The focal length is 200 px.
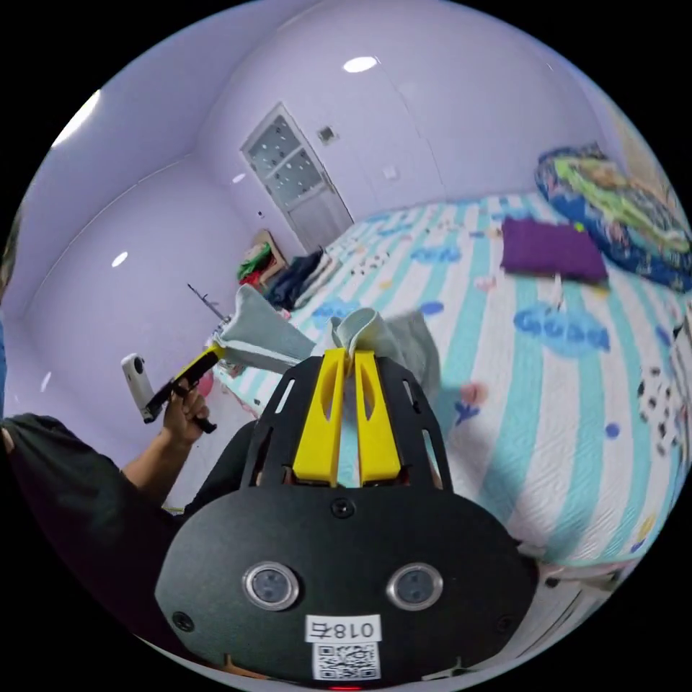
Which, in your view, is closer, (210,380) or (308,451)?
(308,451)

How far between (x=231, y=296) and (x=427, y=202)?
269.4 cm

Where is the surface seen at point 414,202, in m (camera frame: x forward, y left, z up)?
(1.277, -0.509, 1.175)

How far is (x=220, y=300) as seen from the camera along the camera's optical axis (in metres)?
2.49

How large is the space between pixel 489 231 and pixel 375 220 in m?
1.07

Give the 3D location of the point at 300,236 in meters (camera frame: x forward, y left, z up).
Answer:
(2.253, 0.595, 1.453)

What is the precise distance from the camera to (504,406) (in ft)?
0.88

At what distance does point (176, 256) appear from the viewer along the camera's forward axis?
1.94 meters

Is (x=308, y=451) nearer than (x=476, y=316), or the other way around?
(x=308, y=451)

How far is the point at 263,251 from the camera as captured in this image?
2.43 meters

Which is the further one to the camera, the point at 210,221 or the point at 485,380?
the point at 210,221

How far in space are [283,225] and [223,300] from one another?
4.373ft

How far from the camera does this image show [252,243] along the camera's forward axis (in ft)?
8.66

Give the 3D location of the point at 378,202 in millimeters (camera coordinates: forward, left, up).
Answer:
(1433, -249, 1279)

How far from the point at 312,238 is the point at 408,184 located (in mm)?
1353

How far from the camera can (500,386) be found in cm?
29.4

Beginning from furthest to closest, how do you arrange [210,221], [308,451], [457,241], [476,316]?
[210,221] > [457,241] > [476,316] > [308,451]

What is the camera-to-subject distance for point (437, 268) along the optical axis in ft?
2.06

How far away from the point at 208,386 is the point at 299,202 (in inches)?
95.85

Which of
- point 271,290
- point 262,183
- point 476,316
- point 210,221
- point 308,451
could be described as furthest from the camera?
point 210,221

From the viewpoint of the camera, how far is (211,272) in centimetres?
233.0

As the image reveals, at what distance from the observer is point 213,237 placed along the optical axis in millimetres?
2241

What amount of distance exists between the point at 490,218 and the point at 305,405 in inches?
46.49
